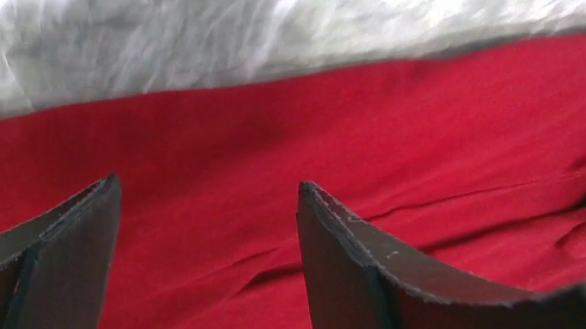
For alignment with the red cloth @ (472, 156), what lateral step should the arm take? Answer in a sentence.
My estimate is 136 mm to the right.

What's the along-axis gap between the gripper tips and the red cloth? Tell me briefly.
67 mm more.

